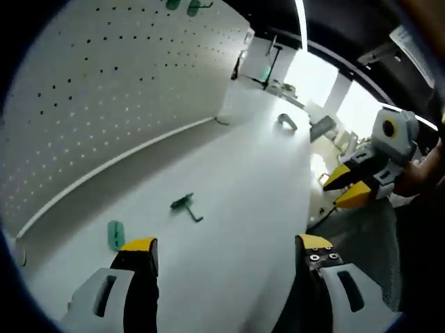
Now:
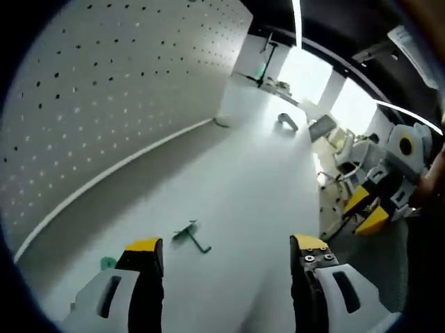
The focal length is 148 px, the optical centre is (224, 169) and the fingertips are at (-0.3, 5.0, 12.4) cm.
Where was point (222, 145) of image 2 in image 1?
[222, 140]
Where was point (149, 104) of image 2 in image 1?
[149, 103]
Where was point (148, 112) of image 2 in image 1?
[147, 110]
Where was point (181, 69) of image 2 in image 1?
[183, 70]
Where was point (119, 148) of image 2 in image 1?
[121, 141]
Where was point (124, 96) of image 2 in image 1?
[125, 96]
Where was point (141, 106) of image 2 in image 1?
[140, 106]
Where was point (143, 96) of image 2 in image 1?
[144, 96]
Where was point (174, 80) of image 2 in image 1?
[176, 81]
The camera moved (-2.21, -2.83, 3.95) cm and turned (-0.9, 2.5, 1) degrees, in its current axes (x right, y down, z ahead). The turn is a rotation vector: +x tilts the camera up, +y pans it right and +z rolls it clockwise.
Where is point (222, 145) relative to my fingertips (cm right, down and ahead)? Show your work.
Match in image 1: (222, 140)
Lens distortion: small
With the camera's turn undone = (222, 140) rotated by (0.9, -2.5, -1) degrees = (215, 138)
Disparity in x = 215 - 222 = -7 px, too small to triangulate
Depth by eye ~ 35.7 cm
Right of the camera ~ -0.7 cm
Down from the camera ~ -5.9 cm
Offset = (right, down, depth) - fingertips = (-0.7, -5.9, 35.7) - (-0.3, 5.0, 12.4) = (-0.4, -10.9, 23.3) cm
Between the fingers? no
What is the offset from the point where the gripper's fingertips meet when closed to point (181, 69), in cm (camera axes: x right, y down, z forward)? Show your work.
Match in image 1: (183, 70)
Lens distortion: too large to triangulate
Depth by eye ~ 21.4 cm
Right of the camera ~ -7.8 cm
Down from the camera ~ -18.2 cm
Offset = (right, down, depth) - fingertips = (-7.8, -18.2, 21.4) - (-0.3, 5.0, 12.4) = (-7.5, -23.2, 9.0) cm
Between the fingers? no
